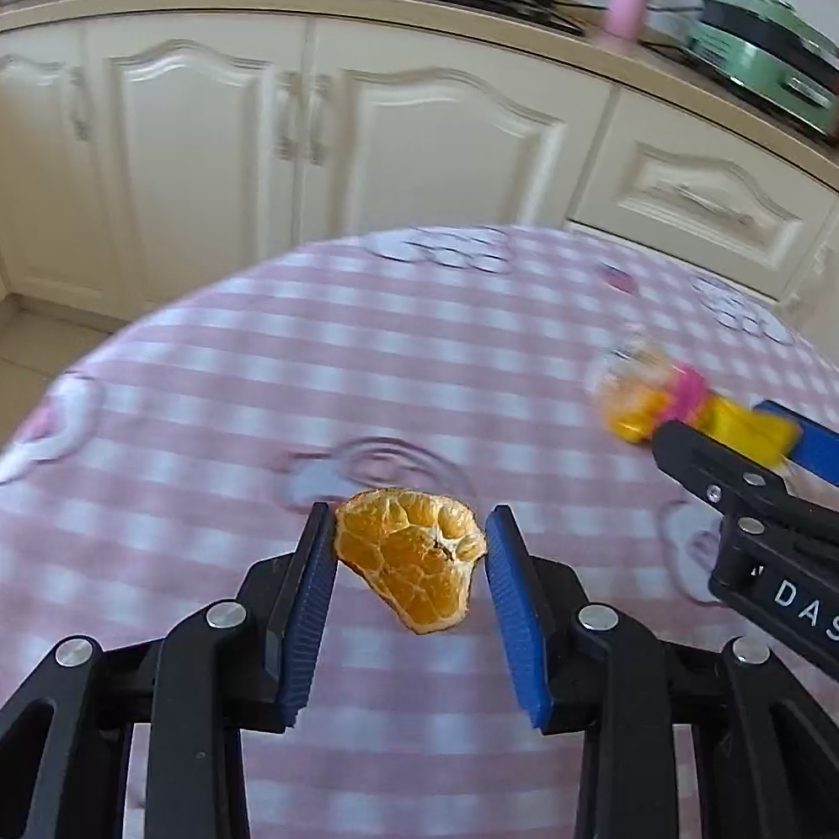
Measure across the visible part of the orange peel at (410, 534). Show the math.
Real span ≈ 2.8 cm
Opposite edges: (388, 606), (423, 492)
Apparent span = sqrt((423 - 388)^2 + (606 - 492)^2) = 119 px
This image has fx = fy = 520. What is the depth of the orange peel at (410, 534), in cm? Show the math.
Depth = focal length * real span / apparent span = 520 * 2.8 / 119 = 12.2 cm
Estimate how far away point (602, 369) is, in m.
0.225
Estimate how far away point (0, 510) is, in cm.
13.1
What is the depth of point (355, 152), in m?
0.686
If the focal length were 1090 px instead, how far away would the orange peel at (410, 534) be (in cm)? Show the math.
Depth = focal length * real span / apparent span = 1090 * 2.8 / 119 = 25.6 cm
